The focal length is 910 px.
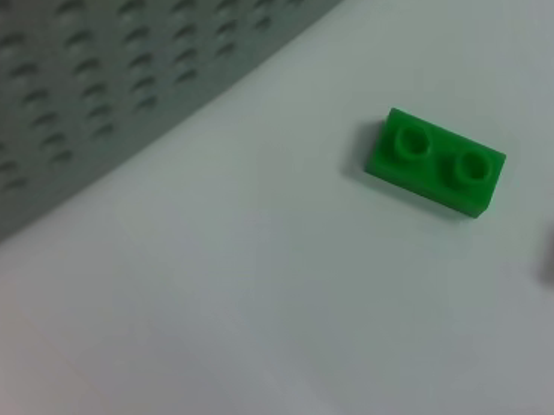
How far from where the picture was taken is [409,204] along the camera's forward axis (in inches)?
9.08

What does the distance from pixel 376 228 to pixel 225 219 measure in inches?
1.49

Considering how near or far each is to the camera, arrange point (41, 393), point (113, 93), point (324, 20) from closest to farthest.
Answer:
point (113, 93), point (41, 393), point (324, 20)

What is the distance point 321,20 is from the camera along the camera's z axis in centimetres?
24.3

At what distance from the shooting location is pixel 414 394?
0.714 feet

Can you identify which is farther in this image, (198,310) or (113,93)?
(198,310)

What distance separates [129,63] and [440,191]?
9.0 centimetres

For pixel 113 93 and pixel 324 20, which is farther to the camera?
pixel 324 20

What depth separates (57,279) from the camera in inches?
8.53

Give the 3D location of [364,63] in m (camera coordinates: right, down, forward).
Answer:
(0.023, -0.038, 0.240)

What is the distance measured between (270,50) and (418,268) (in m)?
0.065

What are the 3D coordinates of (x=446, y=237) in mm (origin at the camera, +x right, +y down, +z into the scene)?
(43, 8, 229)

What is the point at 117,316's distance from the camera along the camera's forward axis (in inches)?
8.49

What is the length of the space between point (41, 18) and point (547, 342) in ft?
0.487

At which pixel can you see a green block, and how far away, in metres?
[436,161], 0.225 metres

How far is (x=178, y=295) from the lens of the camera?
0.218 metres

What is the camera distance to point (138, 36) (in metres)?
0.160

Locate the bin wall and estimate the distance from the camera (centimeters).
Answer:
(50, 53), 14.5 centimeters

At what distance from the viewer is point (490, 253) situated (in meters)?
0.229
